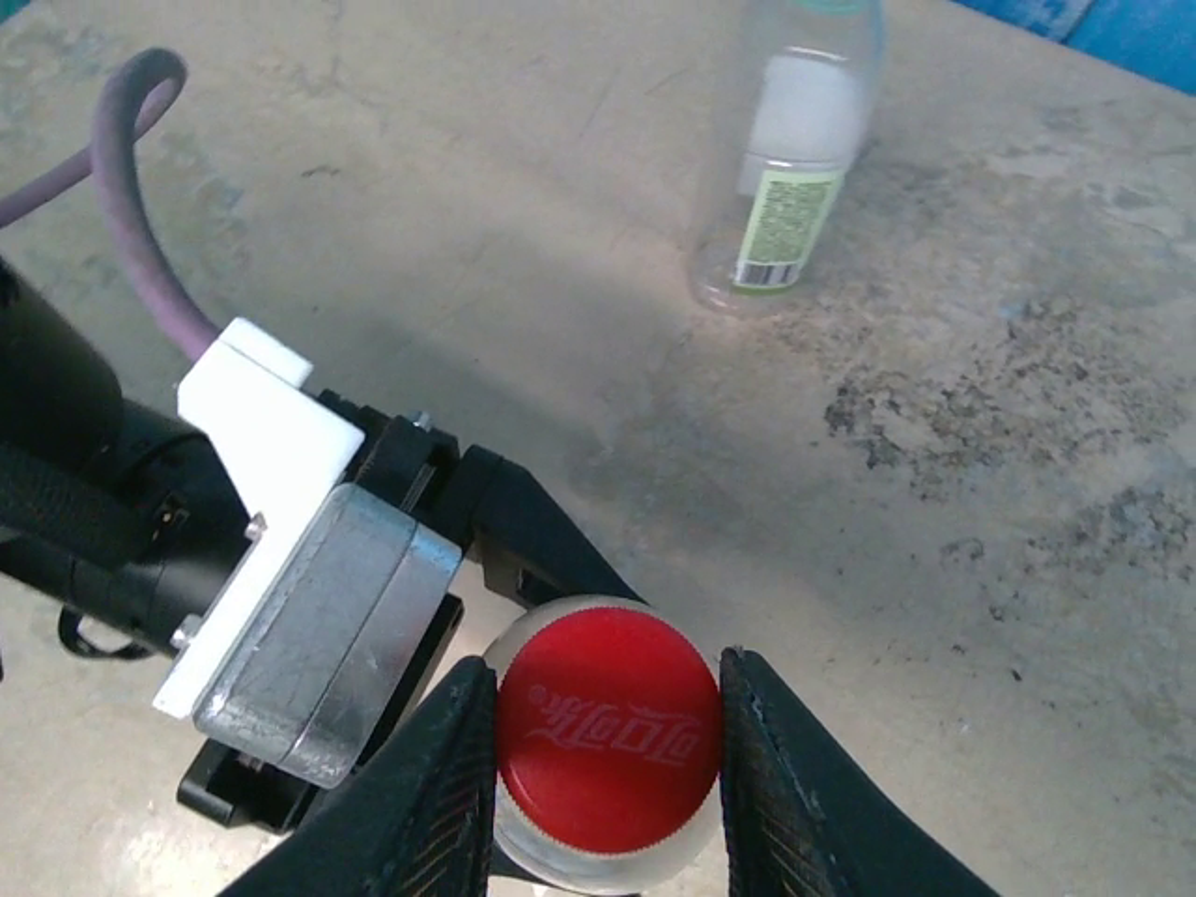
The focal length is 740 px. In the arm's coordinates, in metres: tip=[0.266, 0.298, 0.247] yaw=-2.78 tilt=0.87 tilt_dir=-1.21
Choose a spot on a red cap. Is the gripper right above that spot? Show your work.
Red cap: at (608, 699)
Going straight down, the gripper lands at: (609, 693)
Offset right in the image ≈ 0.000 m
Offset up in the image ≈ -0.001 m
Image right, in the arm's axes = (cos(yaw), sin(yaw)) = (cos(-2.78), sin(-2.78)) = (-0.935, -0.354)
Image up, in the arm's axes = (-sin(yaw), cos(yaw)) = (0.354, -0.935)
Move = offset right · image right + offset up · image up = 0.000 · (-0.935, -0.354) + (-0.001) · (0.354, -0.935) = (0.000, 0.001) m
New position = tip + move = (0.266, 0.298) + (0.000, 0.001) = (0.266, 0.299) m
Length of the move = √(0.000² + 0.001²) = 0.001 m
Lined up (within 0.02 m)? 0.001 < 0.02, so yes
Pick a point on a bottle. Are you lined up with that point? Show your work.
Bottle: at (795, 103)
Going straight down, the gripper lands at: (609, 693)
Offset right in the image ≈ 0.070 m
Offset up in the image ≈ 0.212 m
Image right, in the arm's axes = (cos(yaw), sin(yaw)) = (cos(-2.78), sin(-2.78)) = (-0.935, -0.354)
Image up, in the arm's axes = (-sin(yaw), cos(yaw)) = (0.354, -0.935)
Move = offset right · image right + offset up · image up = 0.070 · (-0.935, -0.354) + 0.212 · (0.354, -0.935) = (0.010, -0.223) m
New position = tip + move = (0.266, 0.298) + (0.010, -0.223) = (0.276, 0.075) m
Length of the move = √(0.010² + (-0.223)²) = 0.223 m
Lined up (within 0.02 m)? 0.223 ≥ 0.02, so no
